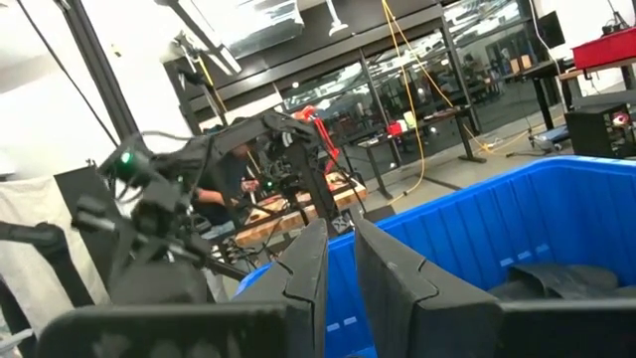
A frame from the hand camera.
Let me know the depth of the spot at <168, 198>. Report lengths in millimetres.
473 millimetres.
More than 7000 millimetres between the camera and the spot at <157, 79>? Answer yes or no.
No.
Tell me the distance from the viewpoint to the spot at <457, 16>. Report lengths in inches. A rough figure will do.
189 inches.
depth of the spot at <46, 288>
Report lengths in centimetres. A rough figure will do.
269 centimetres.
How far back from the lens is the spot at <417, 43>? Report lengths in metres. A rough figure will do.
4.88 metres.
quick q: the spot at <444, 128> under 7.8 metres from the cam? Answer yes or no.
Yes.
